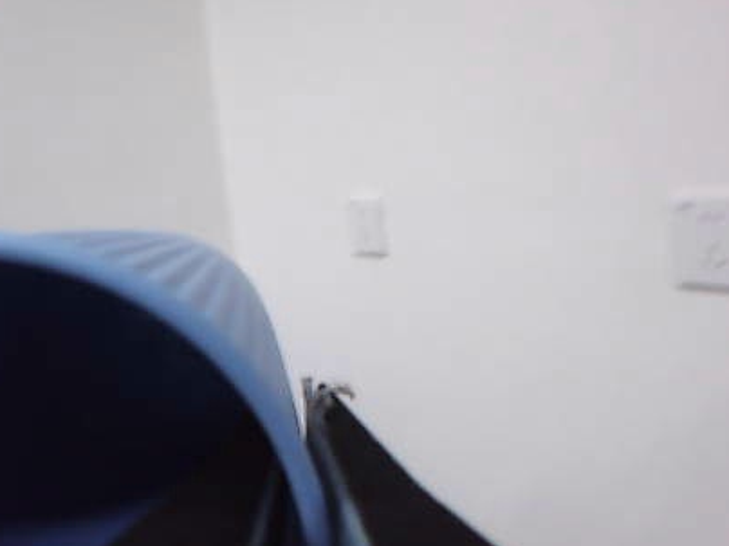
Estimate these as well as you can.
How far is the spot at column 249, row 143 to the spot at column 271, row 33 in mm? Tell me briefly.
~192 millimetres
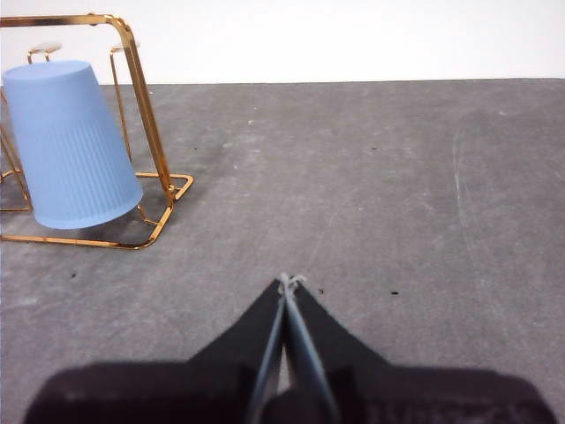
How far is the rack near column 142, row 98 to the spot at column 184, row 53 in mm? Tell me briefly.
~447 millimetres
